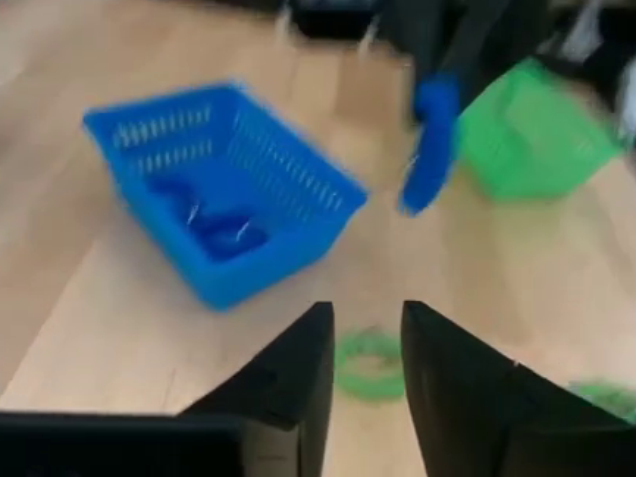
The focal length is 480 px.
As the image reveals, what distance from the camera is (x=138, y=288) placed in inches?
11.44

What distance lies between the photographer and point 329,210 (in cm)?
32.2

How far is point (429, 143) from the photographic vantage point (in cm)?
18.7

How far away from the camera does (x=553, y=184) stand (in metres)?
0.43

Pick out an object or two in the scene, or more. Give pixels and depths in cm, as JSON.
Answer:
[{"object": "blue tray", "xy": [213, 225], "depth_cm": 32.4}, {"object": "light green keychain", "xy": [370, 367], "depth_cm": 27.9}]

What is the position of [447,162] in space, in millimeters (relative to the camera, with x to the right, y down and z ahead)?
(50, -30, 185)

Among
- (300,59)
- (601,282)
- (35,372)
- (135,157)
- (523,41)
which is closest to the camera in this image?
(523,41)

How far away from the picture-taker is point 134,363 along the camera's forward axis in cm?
25.6

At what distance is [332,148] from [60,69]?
10.72 inches

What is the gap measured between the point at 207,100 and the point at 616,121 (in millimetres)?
513

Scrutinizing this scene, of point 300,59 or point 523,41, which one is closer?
point 523,41

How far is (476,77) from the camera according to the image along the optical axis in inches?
8.13

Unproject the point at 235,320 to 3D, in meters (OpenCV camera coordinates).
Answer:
(-0.050, 0.050, 0.287)

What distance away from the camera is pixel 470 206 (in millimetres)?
410

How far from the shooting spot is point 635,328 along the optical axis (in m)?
0.34

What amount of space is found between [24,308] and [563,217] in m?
0.42

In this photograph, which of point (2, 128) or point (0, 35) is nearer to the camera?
point (2, 128)

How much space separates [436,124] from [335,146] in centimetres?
25.5
